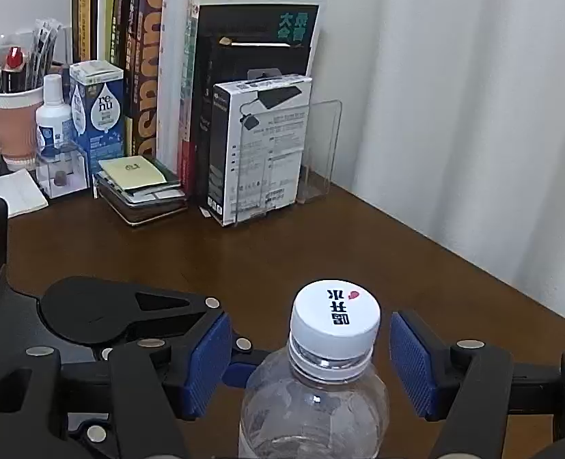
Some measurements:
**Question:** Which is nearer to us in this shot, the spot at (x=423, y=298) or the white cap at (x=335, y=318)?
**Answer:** The white cap at (x=335, y=318).

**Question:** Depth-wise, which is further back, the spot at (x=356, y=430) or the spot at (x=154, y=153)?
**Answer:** The spot at (x=154, y=153).

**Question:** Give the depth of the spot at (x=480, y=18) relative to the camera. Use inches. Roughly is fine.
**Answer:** About 19 inches.

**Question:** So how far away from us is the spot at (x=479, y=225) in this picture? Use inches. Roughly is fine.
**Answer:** About 21 inches.

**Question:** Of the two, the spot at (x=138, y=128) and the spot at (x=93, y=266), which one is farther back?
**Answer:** The spot at (x=138, y=128).

